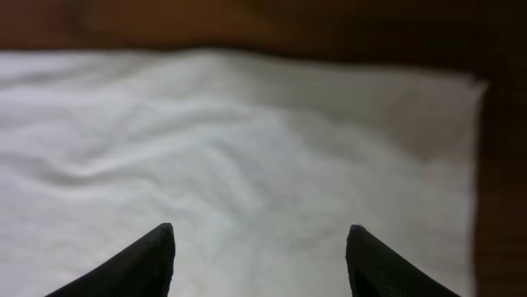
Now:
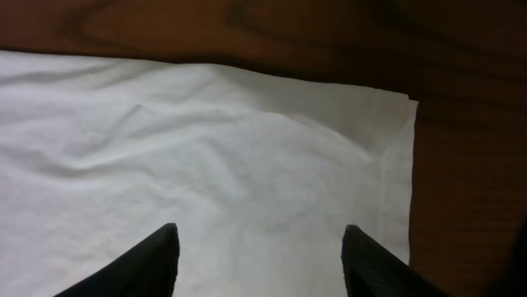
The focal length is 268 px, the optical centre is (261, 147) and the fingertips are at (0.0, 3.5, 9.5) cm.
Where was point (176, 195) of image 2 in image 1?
[184, 204]
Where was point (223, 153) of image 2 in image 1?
[235, 156]
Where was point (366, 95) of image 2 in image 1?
[410, 82]
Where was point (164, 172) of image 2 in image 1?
[169, 178]
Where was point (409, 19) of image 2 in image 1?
out of view
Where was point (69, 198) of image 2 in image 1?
[70, 206]
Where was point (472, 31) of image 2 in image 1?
out of view
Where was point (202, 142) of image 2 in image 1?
[210, 144]
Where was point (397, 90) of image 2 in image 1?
[457, 66]
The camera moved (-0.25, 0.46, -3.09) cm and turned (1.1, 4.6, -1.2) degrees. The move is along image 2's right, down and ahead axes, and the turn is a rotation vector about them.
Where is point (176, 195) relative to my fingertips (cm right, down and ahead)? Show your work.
Same point in image 1: (184, 204)
Lens distortion: small
With the camera's turn undone = (184, 204) rotated by (-1.1, -4.6, 1.2) degrees = (158, 209)
Shift in x = 158 - 176 = -18 px
Pixels from centre = 158 - 261 = -103 px
Depth = (focal length · move right - pixels from centre · move ahead) / shift = (268 · (-0.25) - (-103) · (-3.09)) / (-18) = (-67 - 318.27) / (-18) = -385.27 / (-18) = 21.4 cm
Right of the camera = (x - centre x) · depth / focal length = (176 - 261) · 21.4 / 268 = -6.8 cm
Down from the camera = (y - centre y) · depth / focal length = (195 - 147) · 21.4 / 268 = 3.8 cm
Offset = (right, down, depth) - fingertips = (-6.8, 3.8, 21.4) - (0.0, 3.5, 9.5) = (-6.8, 0.3, 11.9) cm
Is that point where the fingertips would close? no
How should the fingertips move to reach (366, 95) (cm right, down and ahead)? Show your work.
Same point in image 1: (410, 82)
Lens distortion: small
With the camera's turn undone = (410, 82) rotated by (-1.1, -4.6, 1.2) degrees = (384, 93)
Shift in x = 384 - 366 = 18 px
Pixels from centre = 384 - 261 = 123 px
Depth = (focal length · move right - pixels from centre · move ahead) / shift = (268 · (-0.25) - 123 · (-3.09)) / 18 = (-67 - (-380.07)) / 18 = 313.07 / 18 = 17.4 cm
Right of the camera = (x - centre x) · depth / focal length = (366 - 261) · 17.4 / 268 = 6.8 cm
Down from the camera = (y - centre y) · depth / focal length = (95 - 147) · 17.4 / 268 = -3.4 cm
Offset = (right, down, depth) - fingertips = (6.8, -3.4, 17.4) - (0.0, 3.5, 9.5) = (6.8, -6.9, 7.9) cm
Is that point where the fingertips would close? no
